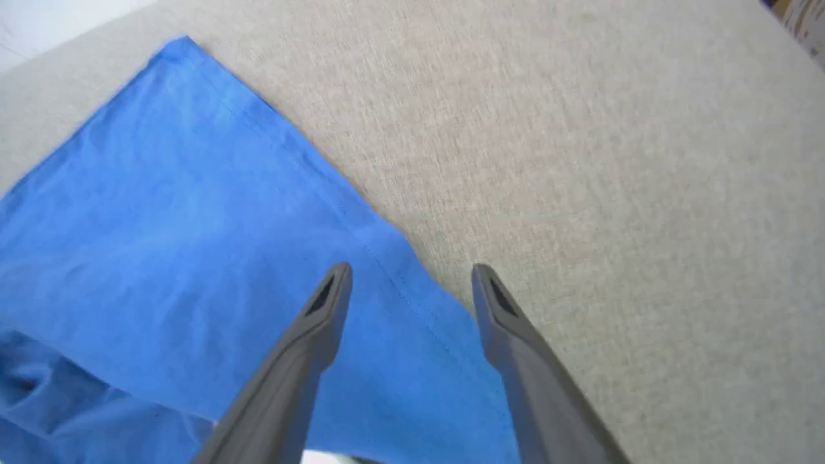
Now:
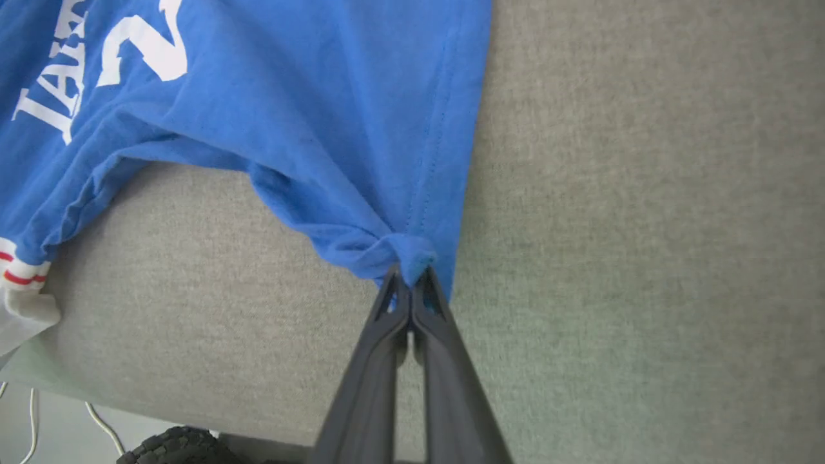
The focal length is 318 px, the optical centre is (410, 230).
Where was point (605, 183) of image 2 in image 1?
[466, 301]
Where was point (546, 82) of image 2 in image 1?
[415, 228]
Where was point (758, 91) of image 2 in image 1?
[555, 224]
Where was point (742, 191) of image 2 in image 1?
[556, 297]
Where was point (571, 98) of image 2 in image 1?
[434, 239]
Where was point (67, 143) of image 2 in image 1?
out of view
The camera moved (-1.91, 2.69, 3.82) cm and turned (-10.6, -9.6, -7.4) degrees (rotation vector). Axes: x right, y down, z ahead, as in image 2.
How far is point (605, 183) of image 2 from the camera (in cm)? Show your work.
Match in image 1: (466, 301)
Lens distortion: small
With the camera's turn undone = (466, 301) rotated by (10.6, 9.6, 7.4) degrees = (515, 253)
Shift in x = 515 − 605 = -90 px
Pixels from centre = 515 − 410 = 105 px
Depth = (focal length × move right − pixels from centre × move ahead) / shift = (318 × (-1.91) − 105 × 3.82) / (-90) = (-607.38 − 401.1) / (-90) = -1008.48 / (-90) = 11.2 cm
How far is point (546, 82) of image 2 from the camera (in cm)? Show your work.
Match in image 1: (415, 228)
Lens distortion: small
With the camera's turn undone = (415, 228) rotated by (10.6, 9.6, 7.4) degrees = (474, 172)
Shift in y = 172 − 82 = 90 px
Pixels from centre = 172 − 230 = -58 px
Depth = (focal length × move down − pixels from centre × move ahead) / shift = (318 × 2.69 − (-58) × 3.82) / 90 = (855.42 − (-221.56)) / 90 = 1076.98 / 90 = 12.0 cm
